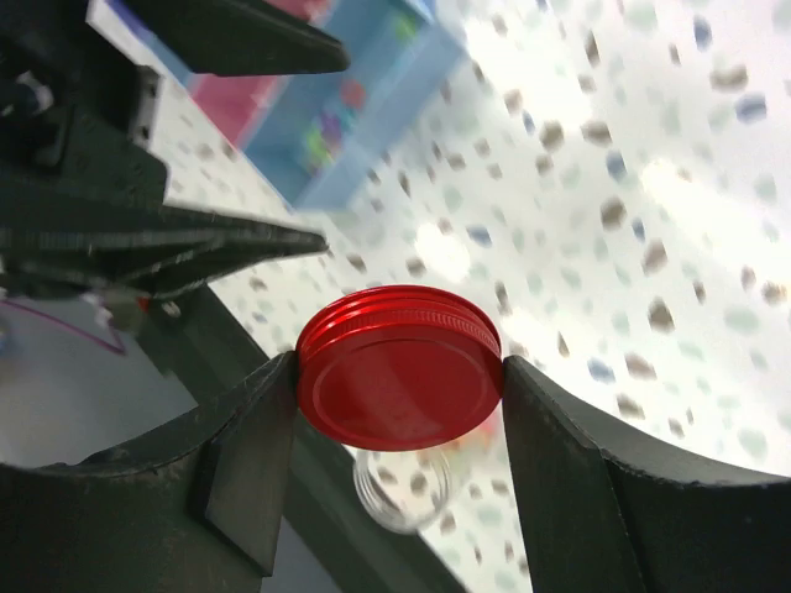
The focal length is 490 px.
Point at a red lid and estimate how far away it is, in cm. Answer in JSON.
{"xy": [402, 367], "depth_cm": 13.3}
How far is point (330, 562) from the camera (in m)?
0.477
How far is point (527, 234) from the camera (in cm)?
36.5
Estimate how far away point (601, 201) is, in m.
0.340
